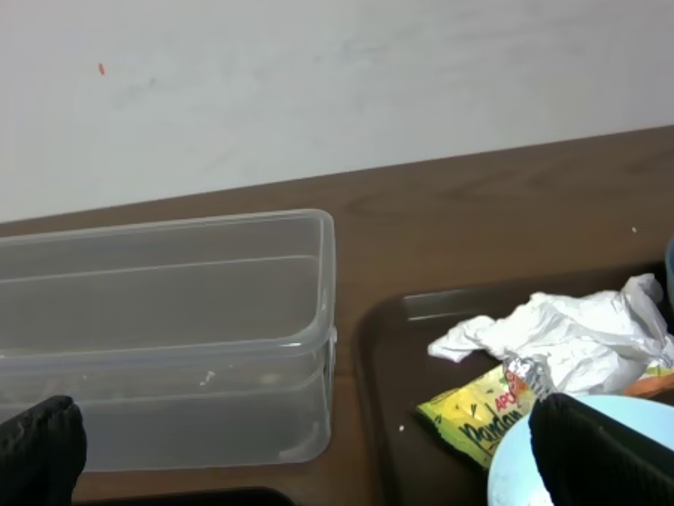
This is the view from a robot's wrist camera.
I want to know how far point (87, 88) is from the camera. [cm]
53.5
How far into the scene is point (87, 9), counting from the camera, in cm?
49.5
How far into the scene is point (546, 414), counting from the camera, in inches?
3.8
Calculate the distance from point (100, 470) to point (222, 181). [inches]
15.7
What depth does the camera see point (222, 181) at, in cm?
60.8
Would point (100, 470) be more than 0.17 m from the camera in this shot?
yep
